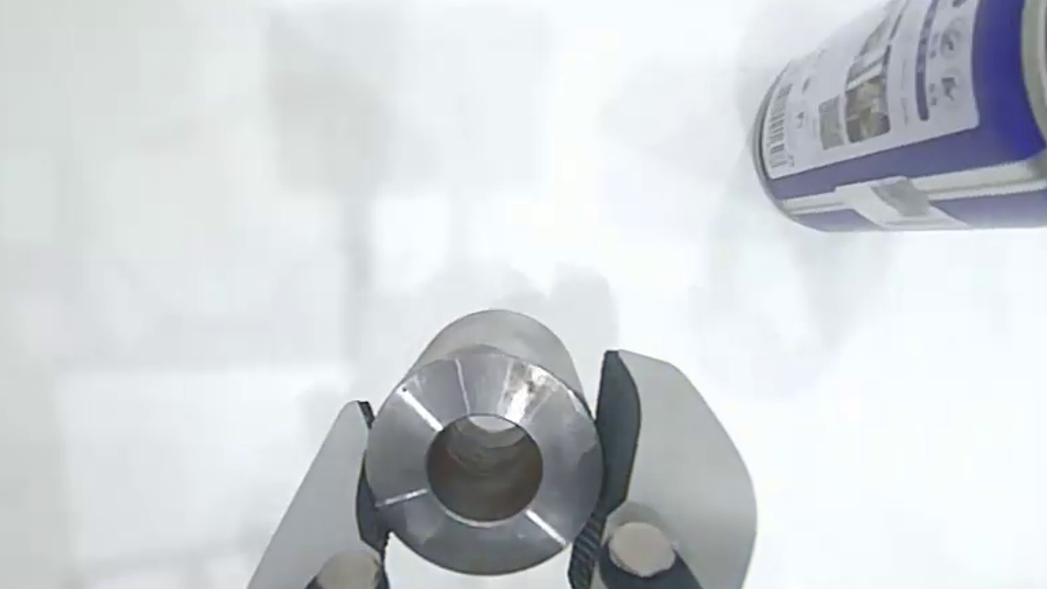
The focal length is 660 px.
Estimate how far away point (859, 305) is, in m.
0.172
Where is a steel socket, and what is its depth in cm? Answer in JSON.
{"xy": [485, 478], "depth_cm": 10.8}
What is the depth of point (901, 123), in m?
0.100
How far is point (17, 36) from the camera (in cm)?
16.2
